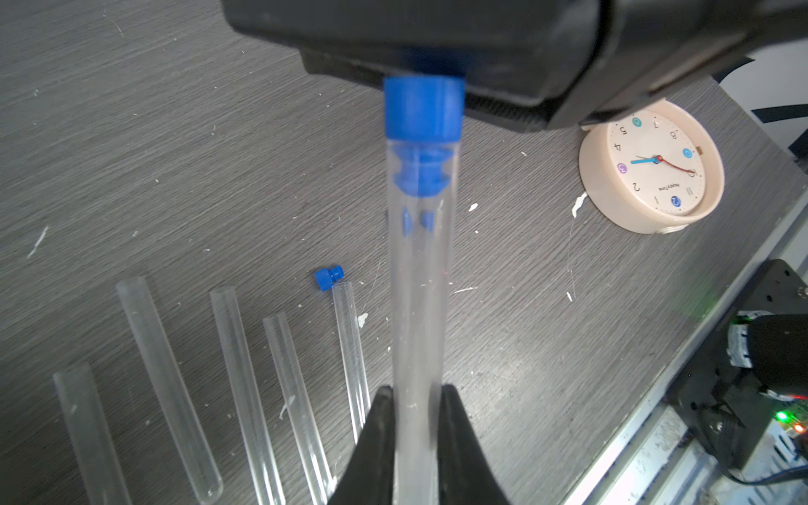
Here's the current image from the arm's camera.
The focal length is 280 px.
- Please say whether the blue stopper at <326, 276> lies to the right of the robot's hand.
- No
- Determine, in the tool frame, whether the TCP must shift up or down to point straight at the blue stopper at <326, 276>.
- Down
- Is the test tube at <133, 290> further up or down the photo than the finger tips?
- Up
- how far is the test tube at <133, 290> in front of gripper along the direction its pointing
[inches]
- 4.2 in
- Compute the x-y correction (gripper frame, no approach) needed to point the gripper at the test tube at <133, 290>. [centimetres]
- Left: 20.1 cm; down: 3.3 cm
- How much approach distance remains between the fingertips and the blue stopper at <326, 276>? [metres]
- 0.125 m
